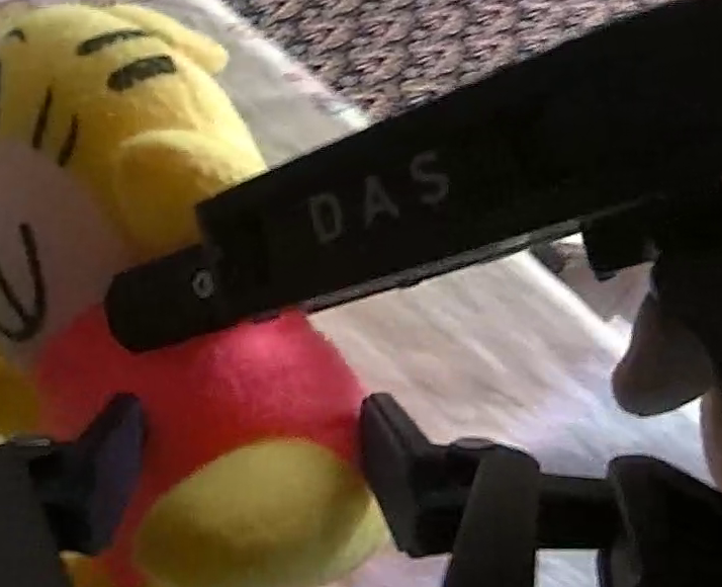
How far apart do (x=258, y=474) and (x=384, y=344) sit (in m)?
0.174

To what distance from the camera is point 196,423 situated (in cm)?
12.3

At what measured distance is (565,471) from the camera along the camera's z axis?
0.275m

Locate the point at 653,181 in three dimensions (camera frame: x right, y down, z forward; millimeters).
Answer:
(28, -10, 67)

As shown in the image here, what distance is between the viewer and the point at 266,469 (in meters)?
0.122

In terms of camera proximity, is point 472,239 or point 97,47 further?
point 97,47

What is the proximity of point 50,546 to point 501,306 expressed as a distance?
0.839ft

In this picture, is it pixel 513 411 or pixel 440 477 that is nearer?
pixel 440 477

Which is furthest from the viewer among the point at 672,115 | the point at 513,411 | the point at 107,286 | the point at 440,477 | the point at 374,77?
the point at 374,77

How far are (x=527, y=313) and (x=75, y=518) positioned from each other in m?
0.244

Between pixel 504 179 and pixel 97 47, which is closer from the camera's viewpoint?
pixel 504 179

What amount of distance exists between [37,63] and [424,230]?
0.109 m

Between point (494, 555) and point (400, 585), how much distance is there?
0.593ft

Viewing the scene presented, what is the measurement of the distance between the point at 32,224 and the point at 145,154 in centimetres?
3.3

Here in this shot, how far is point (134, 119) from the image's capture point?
0.457 feet

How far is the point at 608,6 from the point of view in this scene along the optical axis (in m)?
0.662

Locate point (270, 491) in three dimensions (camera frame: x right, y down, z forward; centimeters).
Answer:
(-1.4, 3.3, 12.2)

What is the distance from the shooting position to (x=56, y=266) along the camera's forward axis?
145mm

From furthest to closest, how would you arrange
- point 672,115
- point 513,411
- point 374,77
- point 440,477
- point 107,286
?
point 374,77
point 513,411
point 107,286
point 440,477
point 672,115

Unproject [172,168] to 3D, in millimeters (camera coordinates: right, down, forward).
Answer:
(-35, -23, 134)

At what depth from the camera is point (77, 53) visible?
0.146 meters

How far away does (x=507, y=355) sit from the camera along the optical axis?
29.9cm

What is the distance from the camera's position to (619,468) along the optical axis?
3.85 inches
